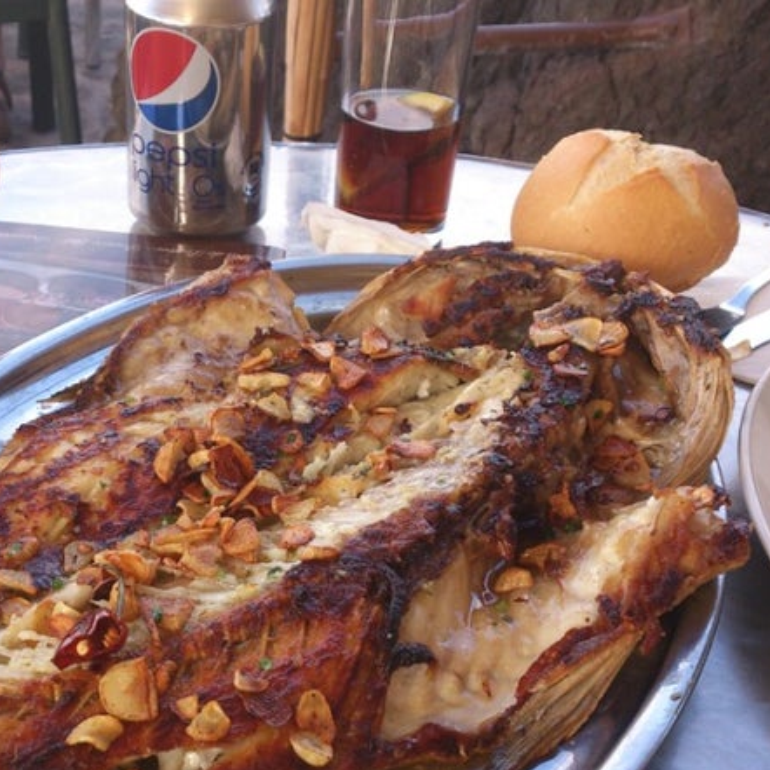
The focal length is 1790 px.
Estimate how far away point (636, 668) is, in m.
0.564
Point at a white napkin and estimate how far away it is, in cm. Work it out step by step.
Pixel: (359, 234)
Edge pixels: (303, 222), (432, 246)
Size in the image = √((432 - 303)² + (246 - 222)²) = 131 px
Actual size ≈ 5.8 cm
Distance = focal length · actual size / size in the image = 1790 · 5.8 / 131 = 79.3 cm
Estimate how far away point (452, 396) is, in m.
0.627
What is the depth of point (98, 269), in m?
0.812
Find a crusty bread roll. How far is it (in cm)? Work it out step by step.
Pixel: (629, 206)
Edge pixels: (523, 187), (737, 227)
Size in the image = √((737 - 523)² + (227 - 187)²) = 218 px
Actual size ≈ 8.8 cm
Distance = focal length · actual size / size in the image = 1790 · 8.8 / 218 = 72.3 cm
